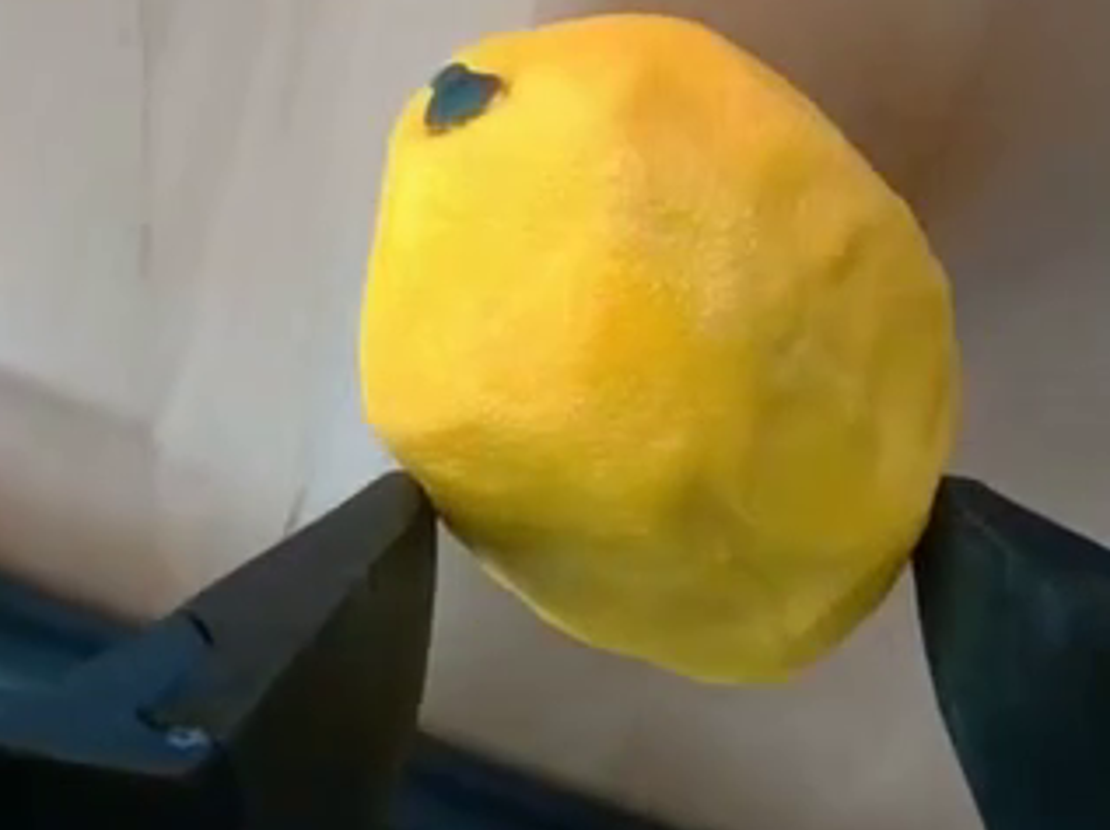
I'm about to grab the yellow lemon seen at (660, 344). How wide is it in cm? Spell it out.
Six centimetres.
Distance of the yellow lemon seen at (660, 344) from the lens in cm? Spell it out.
Nine centimetres.
